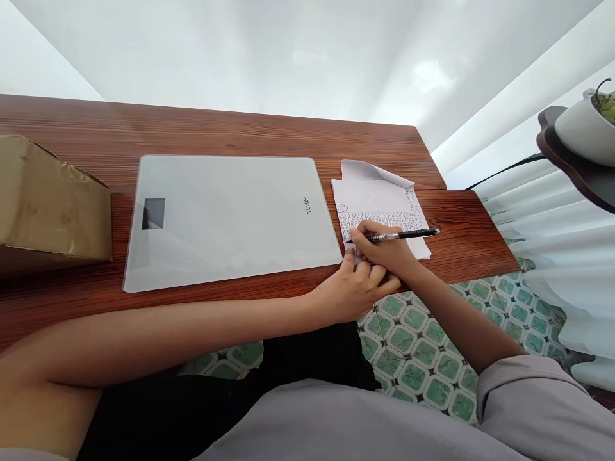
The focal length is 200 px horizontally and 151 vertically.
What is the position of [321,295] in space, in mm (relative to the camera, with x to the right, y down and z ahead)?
(19, 107, 250)

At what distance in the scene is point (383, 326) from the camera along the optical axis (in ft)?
2.432

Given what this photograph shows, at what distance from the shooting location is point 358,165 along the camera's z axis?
39.0 cm

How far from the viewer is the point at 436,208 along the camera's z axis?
0.386 m

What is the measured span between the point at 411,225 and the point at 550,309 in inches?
48.77

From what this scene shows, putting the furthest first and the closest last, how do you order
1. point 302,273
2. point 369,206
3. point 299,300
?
point 369,206 > point 302,273 > point 299,300

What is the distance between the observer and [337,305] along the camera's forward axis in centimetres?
24.4

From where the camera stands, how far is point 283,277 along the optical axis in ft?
0.954

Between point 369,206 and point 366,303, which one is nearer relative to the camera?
point 366,303

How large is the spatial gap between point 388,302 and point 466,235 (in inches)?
22.01

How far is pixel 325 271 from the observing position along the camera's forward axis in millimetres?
306

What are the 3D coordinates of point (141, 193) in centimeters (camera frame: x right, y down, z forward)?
(-22.5, -6.8, 31.0)

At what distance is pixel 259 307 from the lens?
0.234 metres

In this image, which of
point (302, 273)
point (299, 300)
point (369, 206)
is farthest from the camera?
point (369, 206)

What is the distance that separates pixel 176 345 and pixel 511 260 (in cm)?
55.1

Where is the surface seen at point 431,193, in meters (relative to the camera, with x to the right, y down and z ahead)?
(0.267, -0.106, 0.403)

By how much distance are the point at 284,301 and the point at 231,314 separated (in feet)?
0.186

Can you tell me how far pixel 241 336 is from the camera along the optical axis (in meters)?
0.220

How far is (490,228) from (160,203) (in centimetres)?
59.2

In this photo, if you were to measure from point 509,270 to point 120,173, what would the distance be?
70.9cm

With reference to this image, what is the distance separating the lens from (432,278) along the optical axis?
27.0cm

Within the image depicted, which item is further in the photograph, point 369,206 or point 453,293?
point 369,206
